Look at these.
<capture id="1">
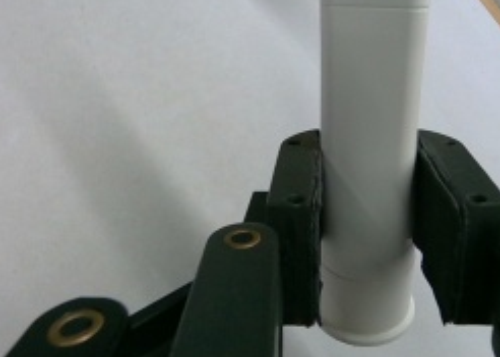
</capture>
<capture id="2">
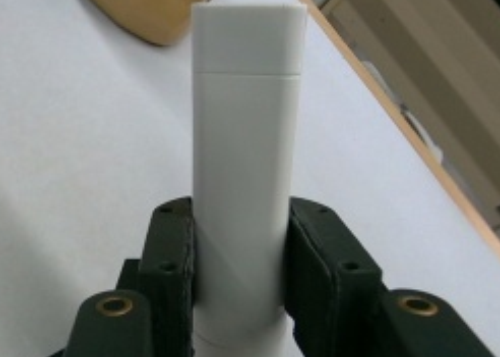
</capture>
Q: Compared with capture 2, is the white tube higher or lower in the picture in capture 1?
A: Higher.
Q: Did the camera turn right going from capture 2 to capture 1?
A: No.
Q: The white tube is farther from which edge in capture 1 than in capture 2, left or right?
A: Left.
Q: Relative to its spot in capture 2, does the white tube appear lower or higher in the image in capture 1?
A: Higher.
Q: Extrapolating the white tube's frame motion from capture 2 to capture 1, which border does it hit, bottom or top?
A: Top.
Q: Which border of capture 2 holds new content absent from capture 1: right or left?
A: Right.
